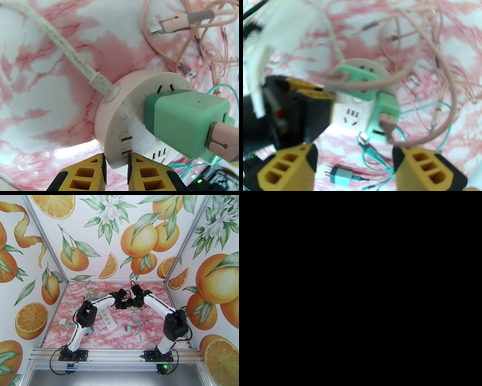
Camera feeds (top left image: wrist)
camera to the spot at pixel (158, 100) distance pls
7.1 centimetres
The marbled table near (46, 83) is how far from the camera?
8.3 centimetres
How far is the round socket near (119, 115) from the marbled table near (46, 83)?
5.8 centimetres
